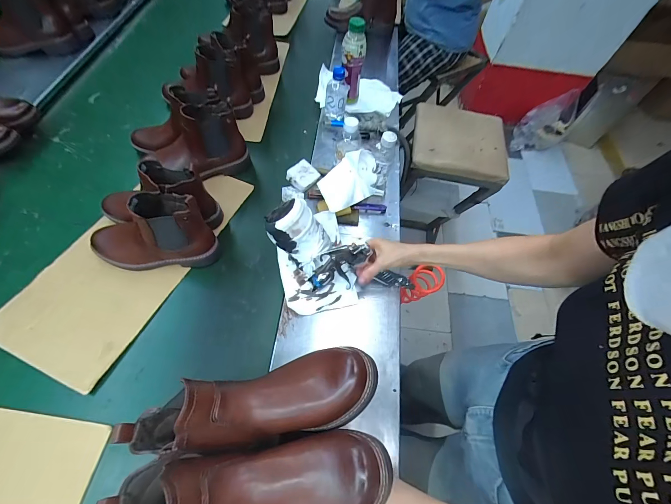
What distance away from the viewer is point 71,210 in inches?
26.26

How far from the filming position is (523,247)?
42.8cm

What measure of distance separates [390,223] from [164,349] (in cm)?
52.8

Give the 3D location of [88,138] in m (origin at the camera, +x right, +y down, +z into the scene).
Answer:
(-0.663, -0.305, 0.784)

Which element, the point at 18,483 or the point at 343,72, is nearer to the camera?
the point at 18,483

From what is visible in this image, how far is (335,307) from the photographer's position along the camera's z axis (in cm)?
57.0

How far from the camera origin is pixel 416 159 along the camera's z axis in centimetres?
89.0

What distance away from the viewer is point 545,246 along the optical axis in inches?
15.99

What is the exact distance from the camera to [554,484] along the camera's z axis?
0.27 metres

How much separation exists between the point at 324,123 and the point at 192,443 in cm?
77.6

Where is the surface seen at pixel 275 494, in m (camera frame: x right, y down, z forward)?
(-0.060, 0.243, 0.293)

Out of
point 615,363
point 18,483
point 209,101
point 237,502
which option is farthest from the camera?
point 209,101

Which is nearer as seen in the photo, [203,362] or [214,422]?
[214,422]

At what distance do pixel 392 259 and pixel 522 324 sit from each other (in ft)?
4.31

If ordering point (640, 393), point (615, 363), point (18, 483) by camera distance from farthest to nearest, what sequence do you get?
point (18, 483), point (615, 363), point (640, 393)

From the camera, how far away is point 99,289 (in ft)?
1.88

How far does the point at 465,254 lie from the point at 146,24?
1.39 m

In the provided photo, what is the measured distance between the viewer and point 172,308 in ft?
1.85

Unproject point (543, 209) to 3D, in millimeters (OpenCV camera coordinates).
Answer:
(1437, -290, 2014)

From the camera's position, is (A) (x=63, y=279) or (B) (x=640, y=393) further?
(A) (x=63, y=279)

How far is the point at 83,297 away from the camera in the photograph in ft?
1.85

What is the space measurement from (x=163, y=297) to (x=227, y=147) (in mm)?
370

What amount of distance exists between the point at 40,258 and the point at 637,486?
905mm
